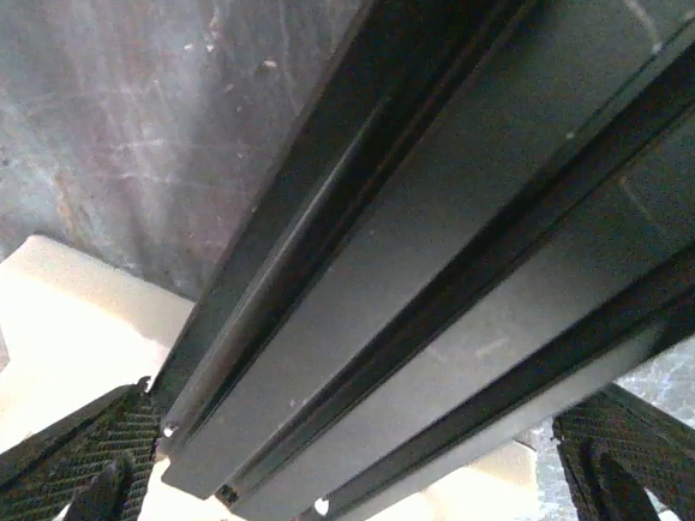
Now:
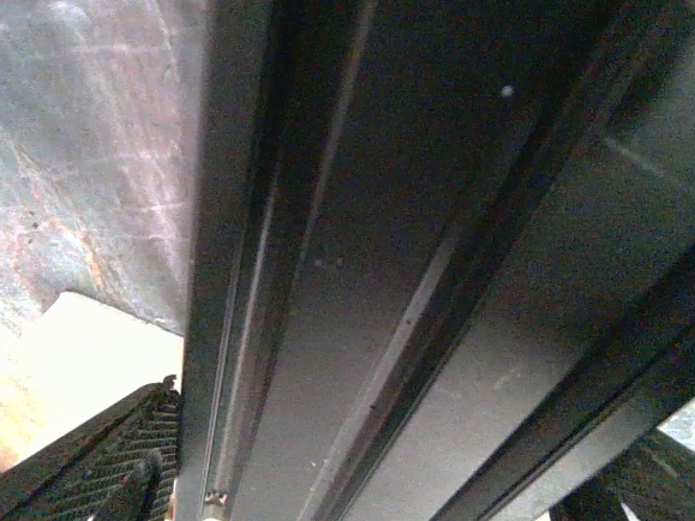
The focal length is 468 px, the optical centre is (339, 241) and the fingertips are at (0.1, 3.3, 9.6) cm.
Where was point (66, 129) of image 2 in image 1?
[46, 59]
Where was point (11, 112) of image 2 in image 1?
out of view
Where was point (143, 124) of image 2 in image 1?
[125, 57]
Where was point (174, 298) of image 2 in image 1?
[144, 240]
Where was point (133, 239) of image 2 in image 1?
[107, 178]
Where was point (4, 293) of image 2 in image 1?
out of view
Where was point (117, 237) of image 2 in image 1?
[90, 176]
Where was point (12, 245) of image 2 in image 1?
out of view
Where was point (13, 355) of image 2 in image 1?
out of view
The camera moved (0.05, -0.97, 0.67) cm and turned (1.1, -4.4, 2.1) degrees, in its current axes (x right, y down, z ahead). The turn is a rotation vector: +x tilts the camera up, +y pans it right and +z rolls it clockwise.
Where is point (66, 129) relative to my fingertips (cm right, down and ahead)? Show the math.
Same point in image 1: (46, 59)
Lens distortion: small
Corrected for the turn = (46, 59) rotated by (-1.1, 4.4, -2.1) degrees = (90, 87)
Parallax in y = 87 - 129 = -42 px
Pixels from centre = 87 - 241 = -154 px
Depth = (focal length × move down - pixels from centre × move ahead) / parallax = (468 × (-0.97) - (-154) × 0.67) / (-42) = (-453.96 - (-103.18)) / (-42) = -350.78 / (-42) = 8.4 cm
Right of the camera = (x - centre x) × depth / focal length = (66 - 339) × 8.4 / 468 = -4.9 cm
Down from the camera = (y - centre y) × depth / focal length = (129 - 241) × 8.4 / 468 = -2.0 cm
Offset = (right, down, depth) - fingertips = (-4.9, -2.0, 8.4) - (0.1, 3.3, 9.6) = (-5.0, -5.3, -1.2) cm
If I closed now, would that point be between the fingertips? no
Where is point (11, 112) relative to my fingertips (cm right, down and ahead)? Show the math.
Same point in image 1: out of view, so can't triangulate
Estimated depth ≈ 8.4 cm
Right of the camera = (x - centre x) × depth / focal length = (11 - 339) × 8.4 / 468 = -5.9 cm
Down from the camera = (y - centre y) × depth / focal length = (112 - 241) × 8.4 / 468 = -2.3 cm
Offset = (right, down, depth) - fingertips = (-5.9, -2.3, 8.4) - (0.1, 3.3, 9.6) = (-6.0, -5.6, -1.2) cm
If I closed now, would that point be between the fingertips? no
